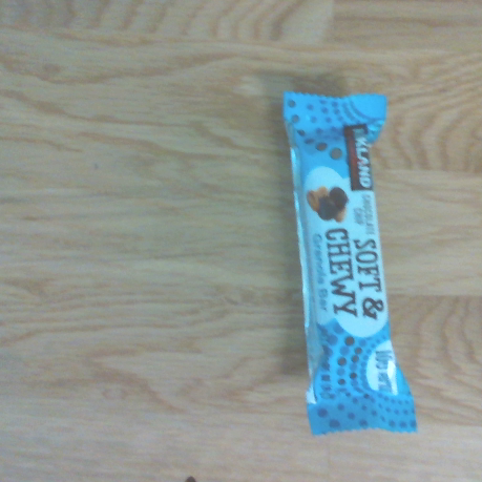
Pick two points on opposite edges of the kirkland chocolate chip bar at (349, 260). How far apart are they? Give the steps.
Real size ~ 12.2 cm
Edge pixels: (336, 98), (363, 428)
Apparent size = sqrt((363 - 336)**2 + (428 - 98)**2) = 331 px
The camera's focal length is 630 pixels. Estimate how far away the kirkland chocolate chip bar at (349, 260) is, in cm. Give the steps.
Distance from the camera = focal length * real size / apparent size = 630 * 12.2 / 331 = 23.2 cm
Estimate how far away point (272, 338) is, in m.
0.252
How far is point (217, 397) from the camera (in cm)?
24.9
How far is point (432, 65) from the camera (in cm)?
26.8
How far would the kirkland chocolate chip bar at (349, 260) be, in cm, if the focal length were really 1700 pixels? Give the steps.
Distance from the camera = focal length * real size / apparent size = 1700 * 12.2 / 331 = 62.7 cm
